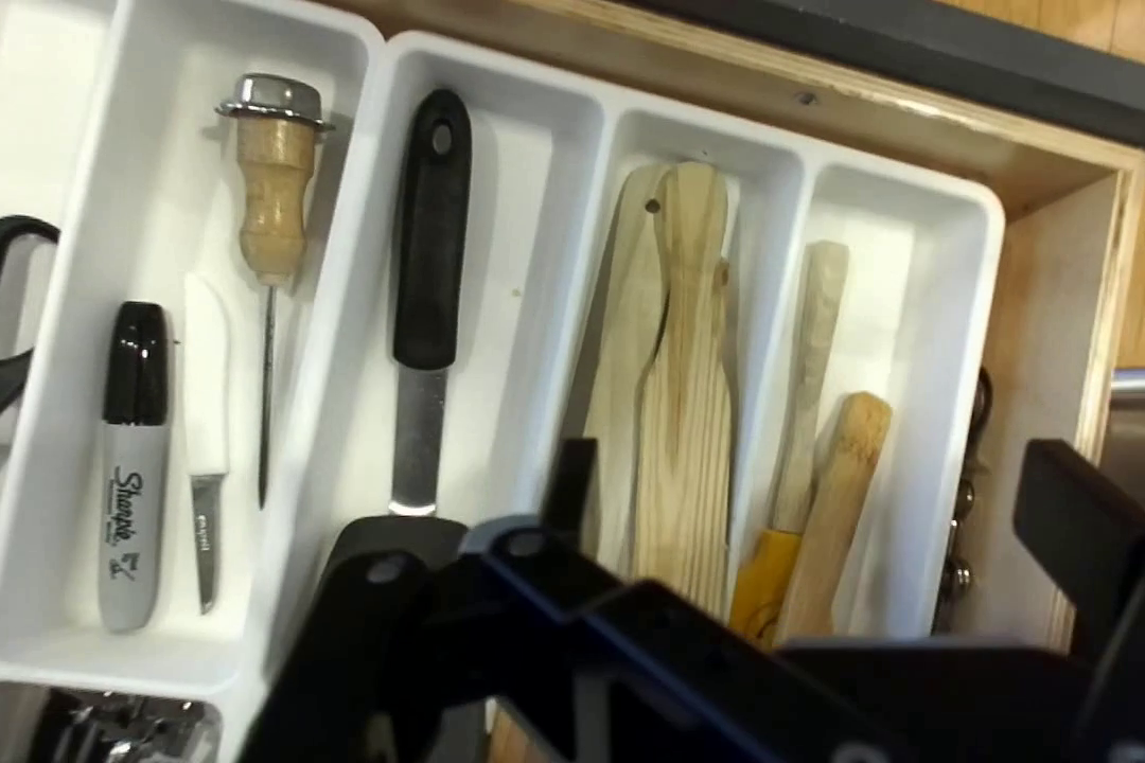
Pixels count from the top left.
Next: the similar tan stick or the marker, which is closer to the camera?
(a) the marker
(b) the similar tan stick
a
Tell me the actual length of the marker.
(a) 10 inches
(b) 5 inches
b
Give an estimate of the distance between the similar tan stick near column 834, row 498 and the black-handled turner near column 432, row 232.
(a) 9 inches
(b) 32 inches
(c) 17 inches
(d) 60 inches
a
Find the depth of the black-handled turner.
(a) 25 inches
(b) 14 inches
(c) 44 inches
b
